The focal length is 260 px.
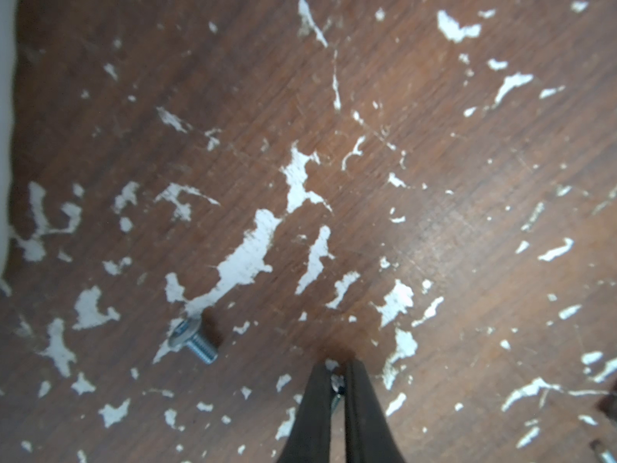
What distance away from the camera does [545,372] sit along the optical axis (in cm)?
9.0

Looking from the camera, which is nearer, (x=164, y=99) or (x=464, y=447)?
(x=164, y=99)

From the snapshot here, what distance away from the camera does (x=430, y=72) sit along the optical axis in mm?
70

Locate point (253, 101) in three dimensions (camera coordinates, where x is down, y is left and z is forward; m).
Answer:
(-0.035, 0.015, 0.076)

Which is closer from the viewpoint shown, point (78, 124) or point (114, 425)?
point (78, 124)

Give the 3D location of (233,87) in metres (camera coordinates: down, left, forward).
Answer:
(-0.038, 0.021, 0.075)

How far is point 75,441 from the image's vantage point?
11.2 centimetres

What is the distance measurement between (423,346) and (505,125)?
0.07 meters

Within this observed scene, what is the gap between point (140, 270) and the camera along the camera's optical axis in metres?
0.09

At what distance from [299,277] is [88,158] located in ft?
0.23

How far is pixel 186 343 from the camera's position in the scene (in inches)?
3.48

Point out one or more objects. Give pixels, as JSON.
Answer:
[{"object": "single screw", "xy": [336, 384]}]

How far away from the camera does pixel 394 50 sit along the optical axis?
70mm

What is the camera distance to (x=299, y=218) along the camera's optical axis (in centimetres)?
8.3

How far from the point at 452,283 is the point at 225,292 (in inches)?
3.05

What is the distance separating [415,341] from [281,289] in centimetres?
5.1

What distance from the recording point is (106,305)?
3.76 inches
